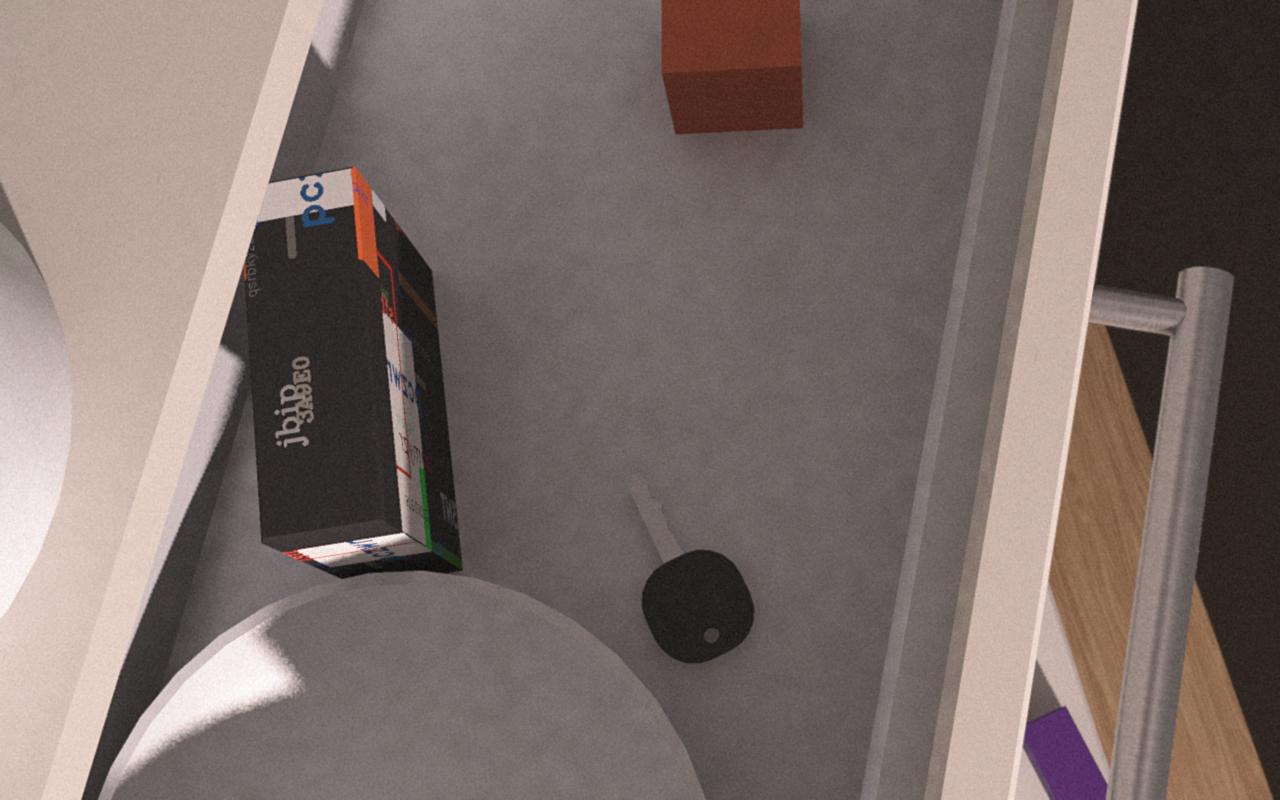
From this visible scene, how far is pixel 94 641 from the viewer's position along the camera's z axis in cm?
23.4

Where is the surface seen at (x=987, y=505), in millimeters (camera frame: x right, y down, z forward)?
(57, 17, 236)

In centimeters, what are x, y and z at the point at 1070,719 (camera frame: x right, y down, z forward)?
(18.1, 13.4, 60.3)

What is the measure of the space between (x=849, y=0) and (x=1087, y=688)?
1270mm

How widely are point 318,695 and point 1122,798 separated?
0.189 meters

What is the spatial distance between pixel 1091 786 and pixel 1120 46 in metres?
0.421

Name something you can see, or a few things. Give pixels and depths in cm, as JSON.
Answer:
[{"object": "cube", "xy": [732, 65], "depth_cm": 35.8}, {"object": "key", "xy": [690, 592], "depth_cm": 35.6}]

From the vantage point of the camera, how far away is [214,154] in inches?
9.97

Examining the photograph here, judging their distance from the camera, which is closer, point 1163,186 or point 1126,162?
point 1163,186

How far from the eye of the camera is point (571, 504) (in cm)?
37.0

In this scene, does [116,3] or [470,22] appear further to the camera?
[470,22]

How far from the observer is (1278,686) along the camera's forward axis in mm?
1364

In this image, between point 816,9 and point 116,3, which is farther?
point 816,9

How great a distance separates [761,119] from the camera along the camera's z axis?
15.14 inches

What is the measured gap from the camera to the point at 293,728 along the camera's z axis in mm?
354

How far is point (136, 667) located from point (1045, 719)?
1.288 feet

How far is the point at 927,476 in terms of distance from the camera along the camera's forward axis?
290mm

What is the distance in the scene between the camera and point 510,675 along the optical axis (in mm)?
347
